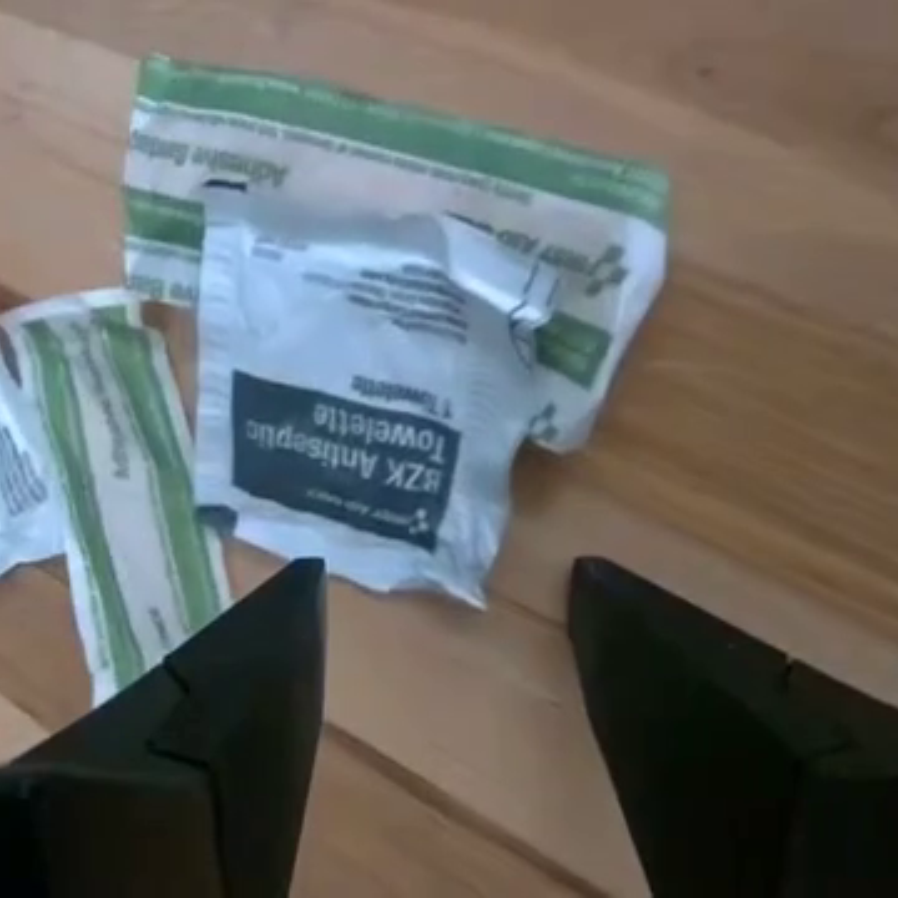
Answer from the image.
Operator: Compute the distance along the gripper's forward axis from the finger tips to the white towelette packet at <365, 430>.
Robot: 1.5 cm
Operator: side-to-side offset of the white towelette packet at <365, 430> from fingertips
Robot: Left by 1.3 cm
